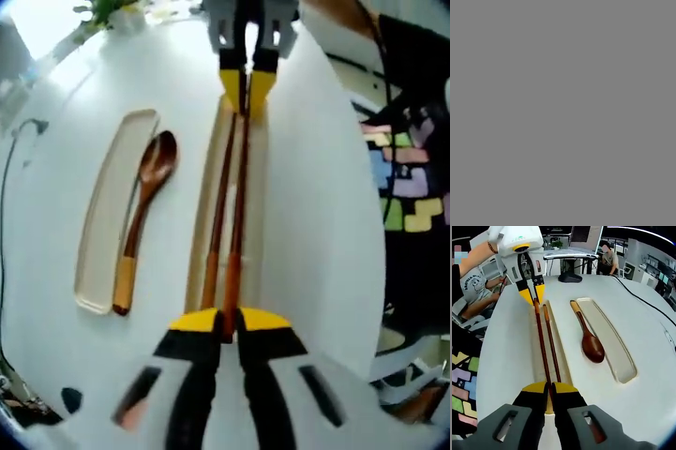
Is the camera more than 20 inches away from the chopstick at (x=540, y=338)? Nope
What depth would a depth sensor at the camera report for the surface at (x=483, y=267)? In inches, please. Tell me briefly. The camera is 48.6 inches from the surface at (x=483, y=267).
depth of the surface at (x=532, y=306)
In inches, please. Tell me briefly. The surface at (x=532, y=306) sits about 9.8 inches away.
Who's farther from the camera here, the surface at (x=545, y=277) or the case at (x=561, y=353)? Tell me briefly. The surface at (x=545, y=277) is the more distant one.
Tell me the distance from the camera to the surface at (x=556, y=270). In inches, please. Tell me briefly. Looks like 54.8 inches.
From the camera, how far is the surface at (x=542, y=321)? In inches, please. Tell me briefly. The camera is 8.4 inches from the surface at (x=542, y=321).
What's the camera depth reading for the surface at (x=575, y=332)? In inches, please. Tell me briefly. Estimated at 7.8 inches.
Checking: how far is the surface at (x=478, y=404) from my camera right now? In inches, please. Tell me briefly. Around 3.7 inches.
